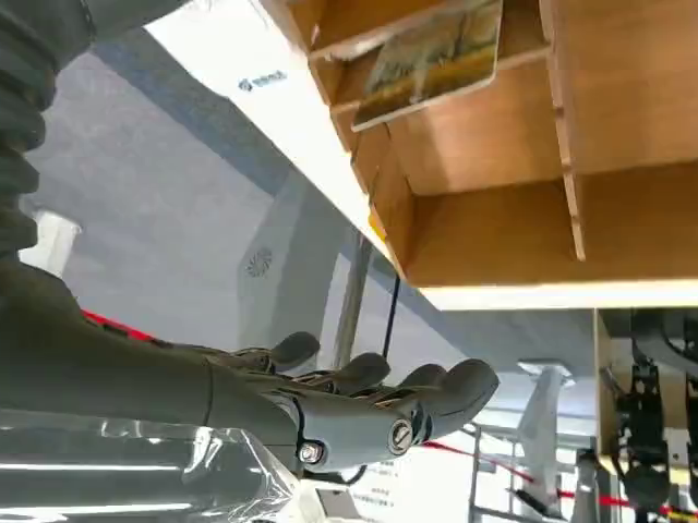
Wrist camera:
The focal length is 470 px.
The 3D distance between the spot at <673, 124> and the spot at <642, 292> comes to 3.1 in.
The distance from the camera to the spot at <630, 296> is 9.2 in.
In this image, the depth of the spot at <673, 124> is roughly 8.6 in.
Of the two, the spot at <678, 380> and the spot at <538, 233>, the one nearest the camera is the spot at <538, 233>.
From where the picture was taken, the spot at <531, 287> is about 9.4 in away.
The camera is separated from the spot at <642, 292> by 8.8 in.
